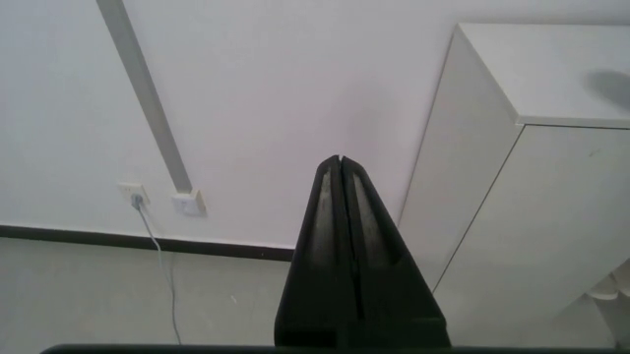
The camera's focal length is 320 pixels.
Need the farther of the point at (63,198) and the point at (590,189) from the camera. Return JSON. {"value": "point at (63,198)"}
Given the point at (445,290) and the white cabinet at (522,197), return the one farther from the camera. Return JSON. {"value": "point at (445,290)"}
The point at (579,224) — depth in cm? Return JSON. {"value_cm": 37.9}
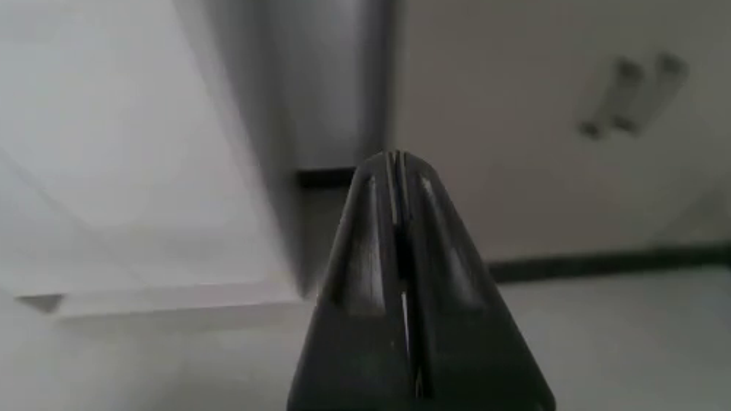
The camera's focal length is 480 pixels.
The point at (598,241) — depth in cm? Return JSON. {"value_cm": 105.8}
